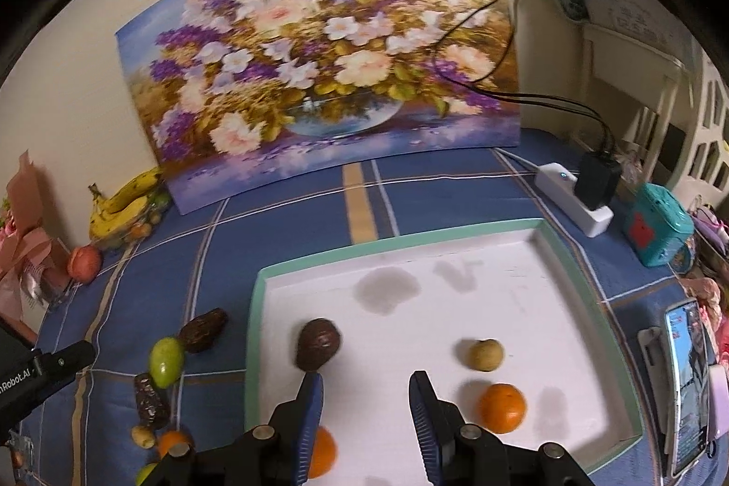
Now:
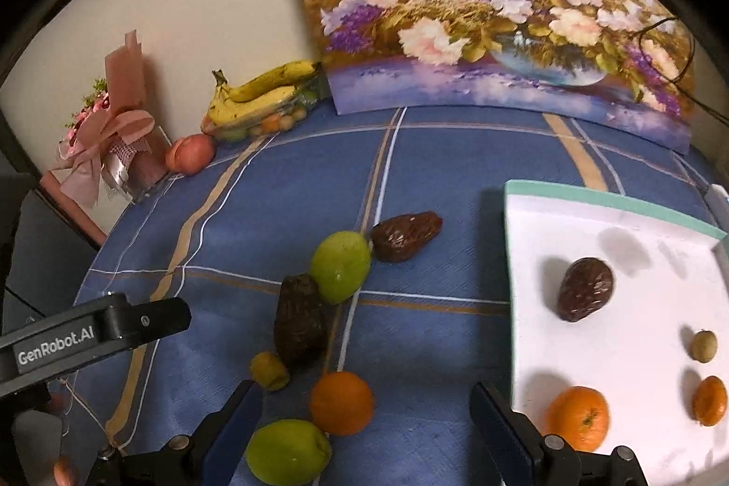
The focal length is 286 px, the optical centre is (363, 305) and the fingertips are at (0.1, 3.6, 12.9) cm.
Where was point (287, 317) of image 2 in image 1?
[142, 400]
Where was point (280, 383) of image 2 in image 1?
[149, 443]
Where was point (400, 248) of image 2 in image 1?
[195, 343]
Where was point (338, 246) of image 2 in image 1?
[159, 351]
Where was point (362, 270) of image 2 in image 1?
[177, 362]
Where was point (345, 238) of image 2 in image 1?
[163, 344]
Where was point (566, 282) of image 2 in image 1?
[296, 345]
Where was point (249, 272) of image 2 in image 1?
[126, 370]
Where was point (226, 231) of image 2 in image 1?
[111, 339]
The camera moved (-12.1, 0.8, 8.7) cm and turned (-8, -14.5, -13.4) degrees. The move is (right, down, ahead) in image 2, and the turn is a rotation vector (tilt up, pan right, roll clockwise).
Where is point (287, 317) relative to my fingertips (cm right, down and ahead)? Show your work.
Same point in image 1: (142, 400)
Lens distortion: too large to triangulate
Depth ≈ 16.7 cm
Right of the camera ≈ -4.6 cm
Down from the camera ≈ 0.7 cm
Offset = (right, down, depth) − fingertips = (-4.6, 0.7, 16.7) − (0.1, 3.6, 12.9) = (-4.7, -2.9, 3.8) cm
Would closing now pinch that exact spot? no
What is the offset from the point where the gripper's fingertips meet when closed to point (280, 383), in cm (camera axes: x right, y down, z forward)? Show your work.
Same point in image 1: (149, 443)
Lens distortion: too large to triangulate
Depth ≈ 17.2 cm
Right of the camera ≈ -5.3 cm
Down from the camera ≈ 4.9 cm
Offset = (right, down, depth) − fingertips = (-5.3, 4.9, 17.2) − (0.1, 3.6, 12.9) = (-5.4, 1.3, 4.3) cm
Would closing now pinch that exact spot? no
